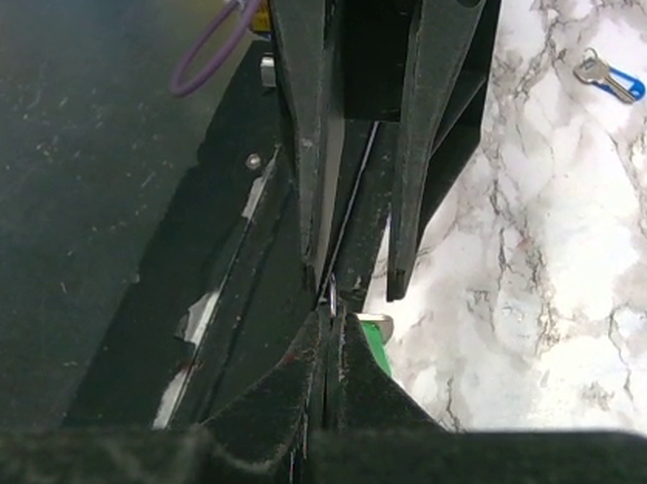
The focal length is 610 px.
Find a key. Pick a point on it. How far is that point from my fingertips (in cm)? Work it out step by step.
Where the fingertips would meet: pixel (335, 329), depth ≈ 14.9 cm
Key: pixel (592, 71), depth ≈ 47.0 cm
Forward = object depth - fingertip depth = 47.0 - 14.9 = 32.1 cm
Right of the fingertips ≈ 18.6 cm
Down from the fingertips ≈ -15.8 cm
Straight-line distance = √(forward² + right² + down²) = √(32.1² + 18.6² + (-15.8)²) = 40.3 cm
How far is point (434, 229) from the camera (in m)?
0.41
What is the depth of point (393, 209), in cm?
16.1
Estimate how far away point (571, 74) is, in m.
0.47
